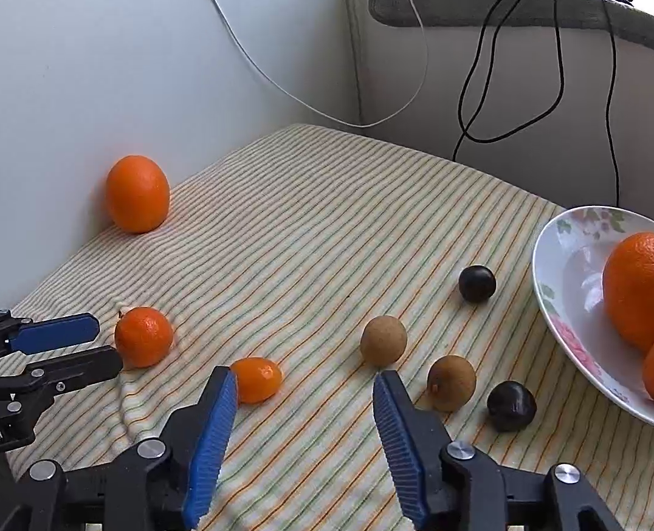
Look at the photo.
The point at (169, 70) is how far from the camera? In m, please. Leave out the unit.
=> 0.33
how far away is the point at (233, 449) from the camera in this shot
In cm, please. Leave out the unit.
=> 17
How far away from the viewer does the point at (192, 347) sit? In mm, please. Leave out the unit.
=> 218
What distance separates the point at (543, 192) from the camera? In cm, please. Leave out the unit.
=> 42
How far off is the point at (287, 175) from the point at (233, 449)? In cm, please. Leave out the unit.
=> 27
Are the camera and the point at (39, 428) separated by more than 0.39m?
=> no
